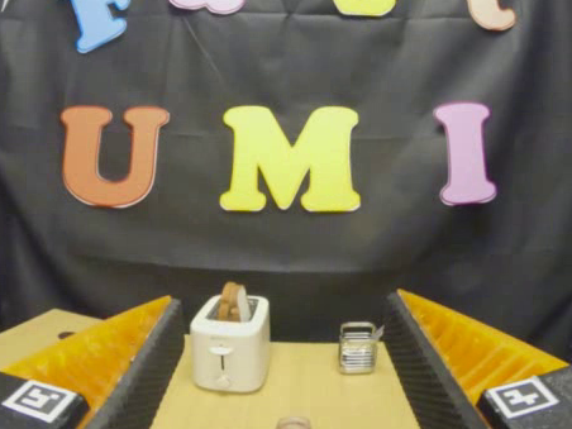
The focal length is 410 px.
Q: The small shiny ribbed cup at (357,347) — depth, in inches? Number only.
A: 30.5
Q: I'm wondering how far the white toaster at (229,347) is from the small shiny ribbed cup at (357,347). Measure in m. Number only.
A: 0.261
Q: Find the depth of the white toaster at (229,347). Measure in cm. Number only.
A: 65.7
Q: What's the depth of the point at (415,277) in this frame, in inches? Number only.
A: 39.3
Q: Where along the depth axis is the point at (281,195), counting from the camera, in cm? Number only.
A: 99.9
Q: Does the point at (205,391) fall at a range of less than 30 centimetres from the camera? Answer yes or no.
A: no
